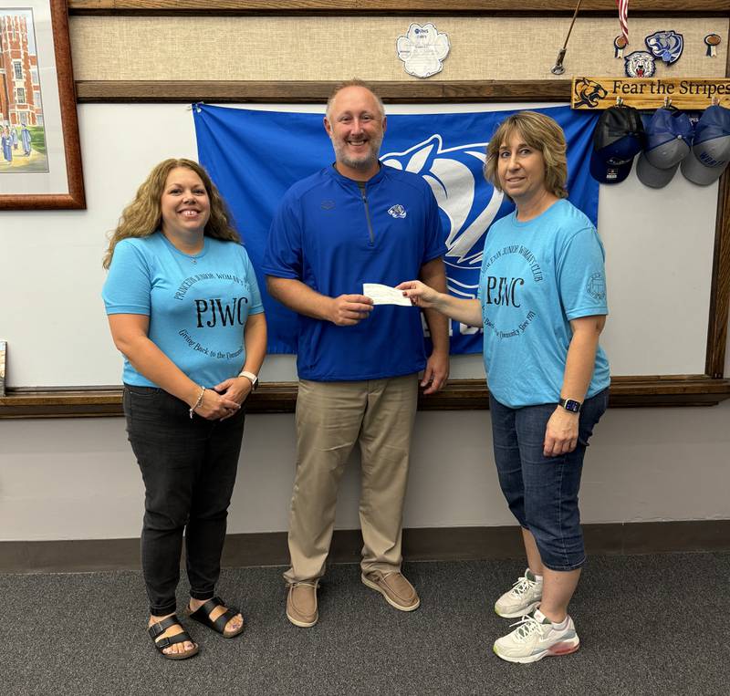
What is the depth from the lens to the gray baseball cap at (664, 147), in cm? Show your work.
Edge pixels: (671, 106), (652, 189)
True span parallel to the image plane ≈ 30.8 cm
Apparent span = √((671 - 652)² + (189 - 106)²) = 85 px
Focal length ≈ 600 px
Depth = focal length × true span / apparent span = 600 × 30.8 / 85 = 217.4 cm
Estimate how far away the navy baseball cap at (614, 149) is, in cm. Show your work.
Edge pixels: (619, 105), (612, 184)
True span parallel to the image plane ≈ 28.9 cm
Apparent span = √((619 - 612)² + (184 - 105)²) = 79 px
Depth = focal length × true span / apparent span = 600 × 28.9 / 79 = 219.5 cm
